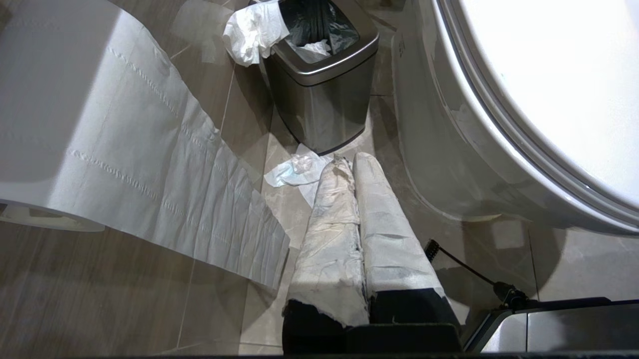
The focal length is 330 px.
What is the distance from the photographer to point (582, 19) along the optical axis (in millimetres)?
357

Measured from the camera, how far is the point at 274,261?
1.917 feet

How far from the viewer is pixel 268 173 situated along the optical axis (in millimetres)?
816

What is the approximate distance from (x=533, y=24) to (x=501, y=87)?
9.9cm

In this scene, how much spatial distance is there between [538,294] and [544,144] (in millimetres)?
468

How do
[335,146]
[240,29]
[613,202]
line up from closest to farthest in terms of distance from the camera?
[613,202] < [240,29] < [335,146]

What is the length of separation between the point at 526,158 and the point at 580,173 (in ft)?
0.153

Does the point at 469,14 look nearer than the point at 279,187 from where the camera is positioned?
Yes

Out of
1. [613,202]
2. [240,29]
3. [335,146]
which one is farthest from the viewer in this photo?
[335,146]

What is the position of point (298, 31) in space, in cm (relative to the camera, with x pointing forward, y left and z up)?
(70.0, 5.0, 33.6)

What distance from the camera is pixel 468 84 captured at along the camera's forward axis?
364 mm

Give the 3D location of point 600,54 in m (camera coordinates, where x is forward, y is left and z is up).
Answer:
(0.340, -0.294, 0.140)

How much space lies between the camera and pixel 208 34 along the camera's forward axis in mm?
513

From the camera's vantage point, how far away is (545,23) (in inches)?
13.99

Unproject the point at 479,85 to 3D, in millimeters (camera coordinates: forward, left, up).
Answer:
(347, -170, 109)

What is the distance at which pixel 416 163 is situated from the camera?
70.5 centimetres

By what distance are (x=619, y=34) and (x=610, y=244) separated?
1.698ft

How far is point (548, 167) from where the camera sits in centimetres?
31.3

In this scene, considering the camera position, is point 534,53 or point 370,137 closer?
point 534,53

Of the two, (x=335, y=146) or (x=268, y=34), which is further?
(x=335, y=146)

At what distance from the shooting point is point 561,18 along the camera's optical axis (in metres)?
0.358

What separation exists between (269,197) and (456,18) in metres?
0.544

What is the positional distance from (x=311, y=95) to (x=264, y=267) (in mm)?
334
